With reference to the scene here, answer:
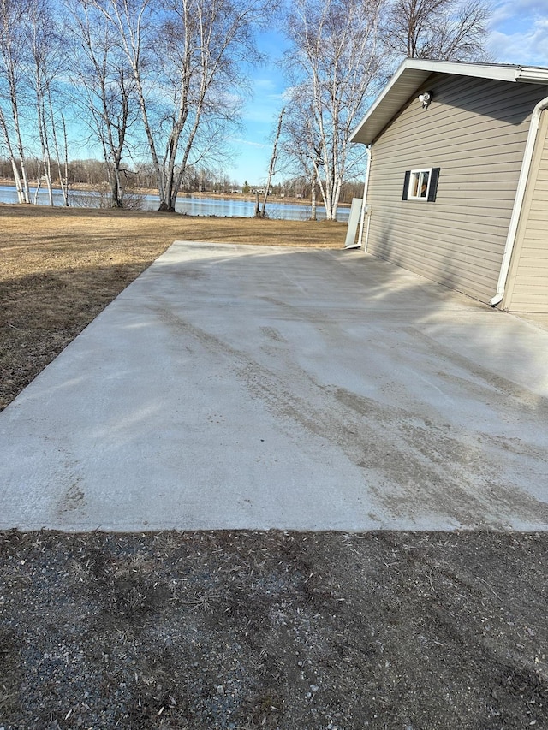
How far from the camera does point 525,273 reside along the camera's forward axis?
18.1 feet

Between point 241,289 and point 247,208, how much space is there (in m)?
35.8

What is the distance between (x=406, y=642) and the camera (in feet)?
4.41

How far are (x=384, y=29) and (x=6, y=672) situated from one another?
23414mm

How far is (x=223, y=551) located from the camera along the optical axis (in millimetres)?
1657

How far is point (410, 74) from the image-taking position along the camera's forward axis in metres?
7.72

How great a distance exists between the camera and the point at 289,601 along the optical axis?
1470mm

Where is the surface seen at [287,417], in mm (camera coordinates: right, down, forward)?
(79, 311, 2697)

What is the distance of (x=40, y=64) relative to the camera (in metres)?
22.1

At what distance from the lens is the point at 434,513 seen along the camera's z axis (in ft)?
6.32

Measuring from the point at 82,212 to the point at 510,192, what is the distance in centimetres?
1810

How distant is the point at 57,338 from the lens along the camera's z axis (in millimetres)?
3865

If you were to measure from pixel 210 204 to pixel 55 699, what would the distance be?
44.1 meters

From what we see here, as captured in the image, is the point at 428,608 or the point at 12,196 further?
the point at 12,196

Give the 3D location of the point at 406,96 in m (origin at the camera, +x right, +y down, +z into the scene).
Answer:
(2.52, -5.12, 8.63)

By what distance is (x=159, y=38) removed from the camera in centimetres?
1970

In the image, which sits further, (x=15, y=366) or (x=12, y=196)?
(x=12, y=196)

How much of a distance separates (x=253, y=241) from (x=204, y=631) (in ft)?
38.6

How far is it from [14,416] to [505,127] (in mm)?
6284

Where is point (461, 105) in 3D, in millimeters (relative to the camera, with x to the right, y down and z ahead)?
(2803, -3869, 6758)

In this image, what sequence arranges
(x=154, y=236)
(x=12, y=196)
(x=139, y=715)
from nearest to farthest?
1. (x=139, y=715)
2. (x=154, y=236)
3. (x=12, y=196)

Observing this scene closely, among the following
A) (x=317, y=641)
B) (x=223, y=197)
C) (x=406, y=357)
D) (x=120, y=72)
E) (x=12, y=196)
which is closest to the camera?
(x=317, y=641)

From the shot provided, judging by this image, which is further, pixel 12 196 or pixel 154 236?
pixel 12 196
